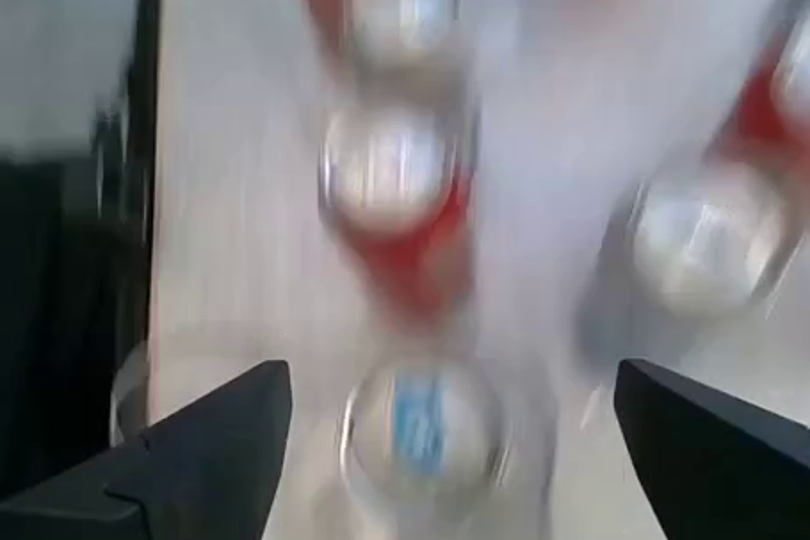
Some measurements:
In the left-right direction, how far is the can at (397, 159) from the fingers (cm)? left 1.4 cm
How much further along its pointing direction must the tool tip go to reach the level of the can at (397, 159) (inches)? 5.5 in
